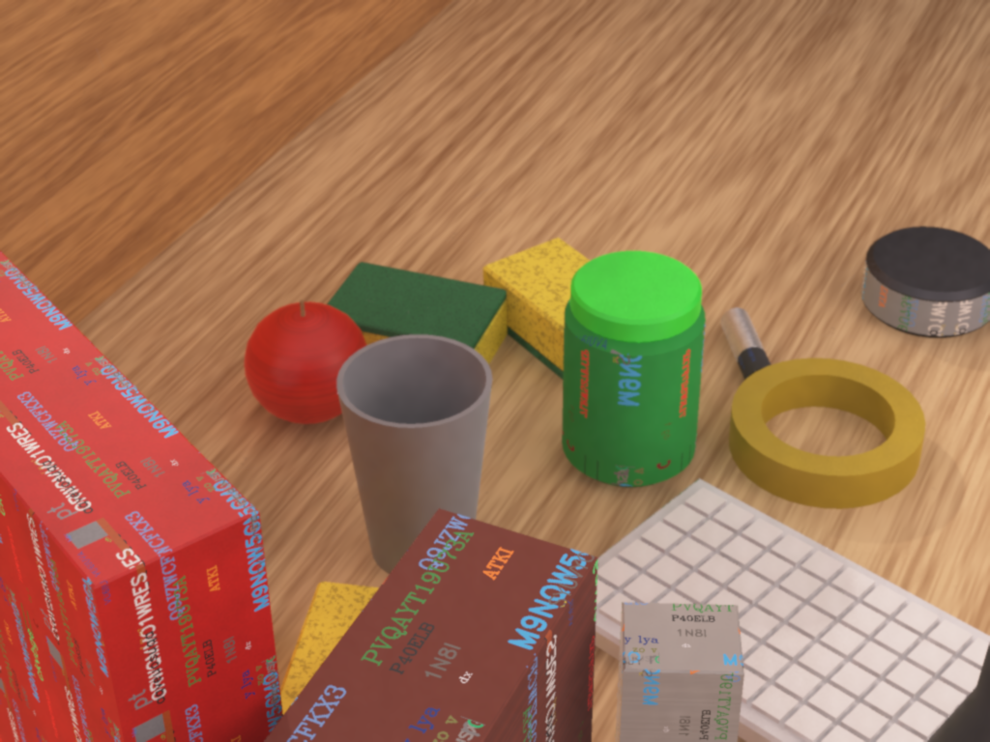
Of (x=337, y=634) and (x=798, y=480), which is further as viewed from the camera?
(x=798, y=480)

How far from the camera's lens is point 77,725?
1.961ft

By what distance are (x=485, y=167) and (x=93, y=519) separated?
2.557 feet

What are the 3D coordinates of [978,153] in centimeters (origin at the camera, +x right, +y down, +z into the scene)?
(35.6, -16.0, 129.5)

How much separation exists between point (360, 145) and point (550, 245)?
0.246 metres

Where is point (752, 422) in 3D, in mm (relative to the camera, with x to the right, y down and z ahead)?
(147, 29, 1002)

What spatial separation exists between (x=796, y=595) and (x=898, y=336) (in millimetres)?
269

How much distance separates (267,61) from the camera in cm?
125.9

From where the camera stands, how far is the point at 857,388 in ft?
3.396

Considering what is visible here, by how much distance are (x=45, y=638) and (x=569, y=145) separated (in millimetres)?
793

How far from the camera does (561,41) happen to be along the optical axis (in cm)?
145.0

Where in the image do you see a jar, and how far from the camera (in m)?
(632,368), 0.937 m

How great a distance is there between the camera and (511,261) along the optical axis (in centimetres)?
111.3

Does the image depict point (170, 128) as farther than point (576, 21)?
No

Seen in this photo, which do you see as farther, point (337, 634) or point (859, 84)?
point (859, 84)

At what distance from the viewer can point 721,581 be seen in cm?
90.8

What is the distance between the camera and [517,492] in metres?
0.992

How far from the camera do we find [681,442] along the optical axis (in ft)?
3.218

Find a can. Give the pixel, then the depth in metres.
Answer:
[928, 281], 1.097 metres
